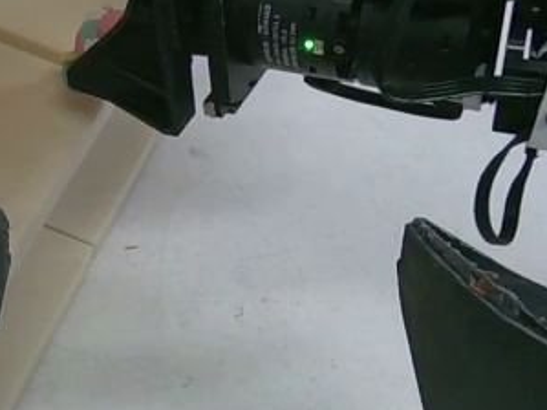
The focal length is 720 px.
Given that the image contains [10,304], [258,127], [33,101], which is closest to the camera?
[33,101]

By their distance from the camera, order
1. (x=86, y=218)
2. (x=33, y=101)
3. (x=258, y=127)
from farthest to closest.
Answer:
(x=258, y=127) → (x=86, y=218) → (x=33, y=101)

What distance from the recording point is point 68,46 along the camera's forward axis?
0.447 m

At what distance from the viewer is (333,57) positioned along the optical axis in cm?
31.1

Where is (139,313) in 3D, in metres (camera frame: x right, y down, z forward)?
(-0.114, 0.091, 0.611)

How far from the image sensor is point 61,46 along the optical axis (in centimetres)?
44.6

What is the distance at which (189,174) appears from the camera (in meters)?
0.703

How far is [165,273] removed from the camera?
63.8 cm

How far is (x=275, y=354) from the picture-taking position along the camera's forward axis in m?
0.625

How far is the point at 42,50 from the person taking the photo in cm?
44.1

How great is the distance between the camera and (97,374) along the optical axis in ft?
1.886

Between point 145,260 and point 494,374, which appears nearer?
point 494,374

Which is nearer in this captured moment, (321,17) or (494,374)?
(494,374)

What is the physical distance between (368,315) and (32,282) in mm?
298

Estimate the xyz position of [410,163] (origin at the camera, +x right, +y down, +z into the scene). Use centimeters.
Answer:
(14.7, -4.6, 79.0)

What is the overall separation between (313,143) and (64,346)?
0.335 m

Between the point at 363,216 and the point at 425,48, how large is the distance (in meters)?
0.448

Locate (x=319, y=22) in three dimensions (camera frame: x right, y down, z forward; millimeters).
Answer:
(19, -78, 305)

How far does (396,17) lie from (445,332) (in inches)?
7.22

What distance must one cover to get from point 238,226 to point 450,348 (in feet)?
1.873

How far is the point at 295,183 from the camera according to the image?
73.1cm

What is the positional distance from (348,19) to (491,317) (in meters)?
0.220

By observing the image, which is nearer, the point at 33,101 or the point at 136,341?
the point at 33,101
